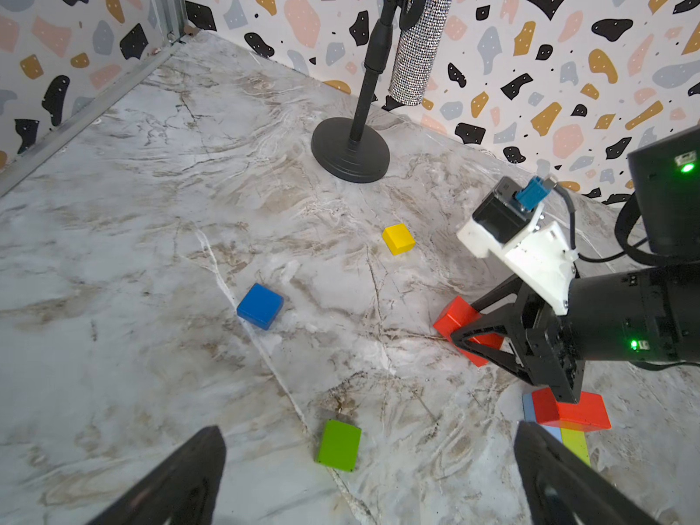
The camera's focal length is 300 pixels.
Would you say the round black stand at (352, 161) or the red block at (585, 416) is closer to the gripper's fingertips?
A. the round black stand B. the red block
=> B. the red block
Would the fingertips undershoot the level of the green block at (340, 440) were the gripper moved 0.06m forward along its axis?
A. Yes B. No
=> A. Yes
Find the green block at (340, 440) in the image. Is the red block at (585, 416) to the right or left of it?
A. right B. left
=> A. right
